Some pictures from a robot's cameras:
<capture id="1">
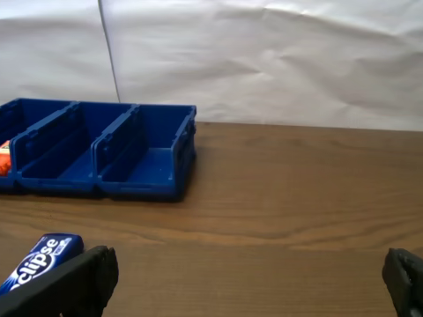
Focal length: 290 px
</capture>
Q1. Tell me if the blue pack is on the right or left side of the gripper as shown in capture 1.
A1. Left

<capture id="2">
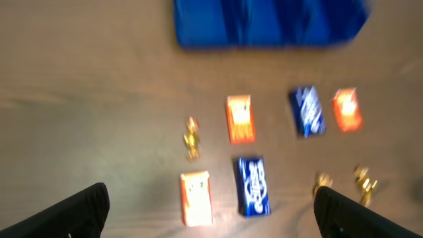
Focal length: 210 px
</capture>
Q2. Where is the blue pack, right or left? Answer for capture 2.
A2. Right

